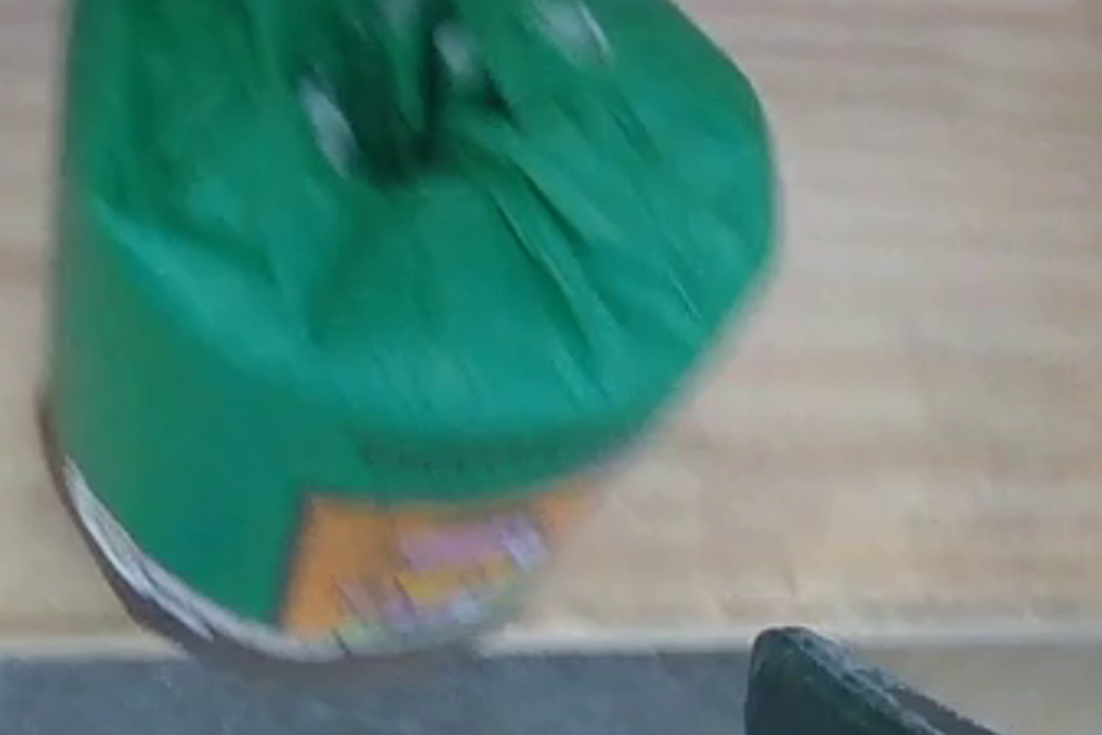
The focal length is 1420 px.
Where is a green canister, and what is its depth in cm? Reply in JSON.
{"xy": [408, 198], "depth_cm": 19.7}
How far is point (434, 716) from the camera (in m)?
0.51
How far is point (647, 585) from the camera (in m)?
0.31
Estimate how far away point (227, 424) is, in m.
0.19
